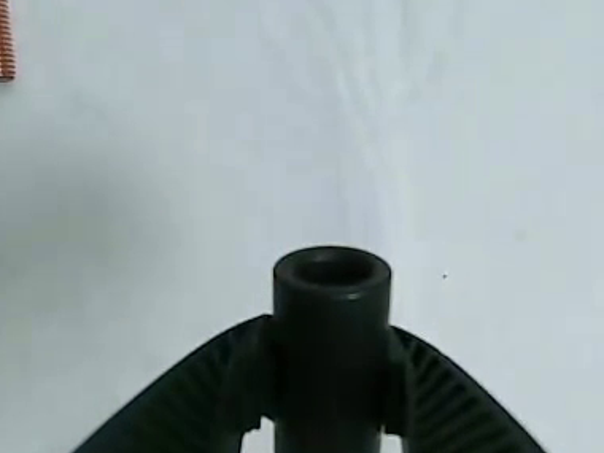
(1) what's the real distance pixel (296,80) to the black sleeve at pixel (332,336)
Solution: 114mm
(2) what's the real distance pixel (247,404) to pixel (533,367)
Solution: 126mm
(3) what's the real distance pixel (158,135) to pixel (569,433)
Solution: 154mm
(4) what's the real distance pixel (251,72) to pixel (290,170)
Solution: 31mm
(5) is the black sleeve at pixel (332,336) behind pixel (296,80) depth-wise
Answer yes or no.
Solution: no
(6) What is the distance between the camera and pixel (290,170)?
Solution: 214mm
